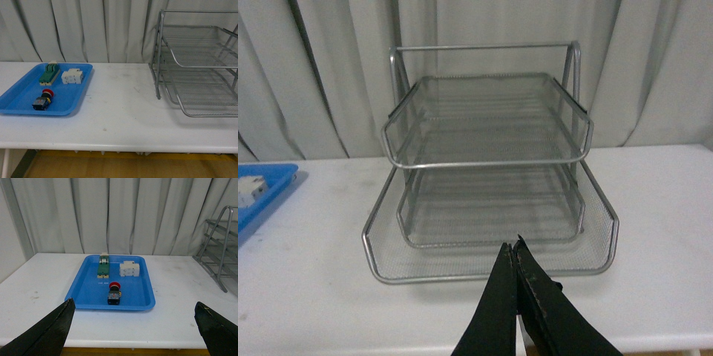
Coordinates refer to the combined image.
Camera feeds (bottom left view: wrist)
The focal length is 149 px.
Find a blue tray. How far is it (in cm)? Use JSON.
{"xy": [144, 285], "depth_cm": 52.3}
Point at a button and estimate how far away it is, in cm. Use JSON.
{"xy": [113, 293], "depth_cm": 45.6}
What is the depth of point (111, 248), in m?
0.716
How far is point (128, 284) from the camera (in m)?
0.549
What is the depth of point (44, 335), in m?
0.067
